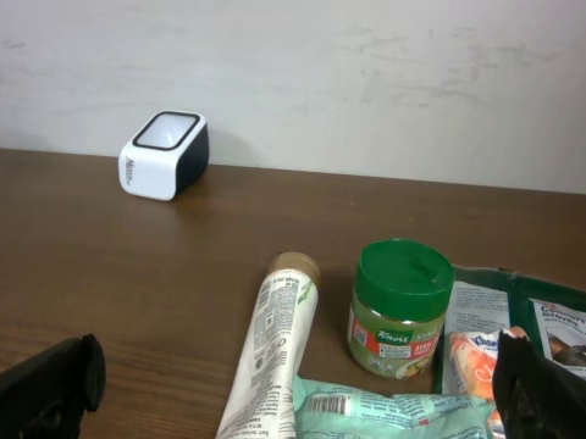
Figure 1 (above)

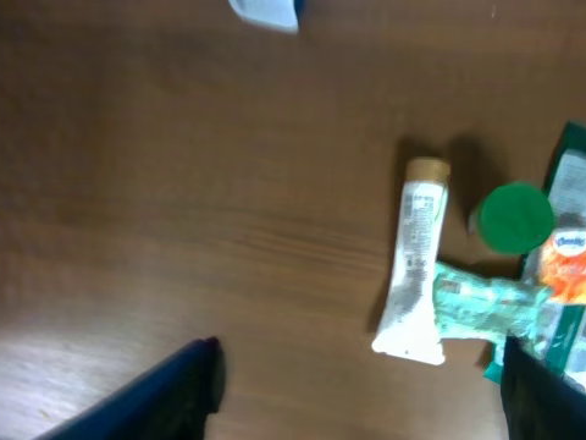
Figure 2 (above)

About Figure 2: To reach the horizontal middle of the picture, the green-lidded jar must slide left.
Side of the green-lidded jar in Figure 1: right.
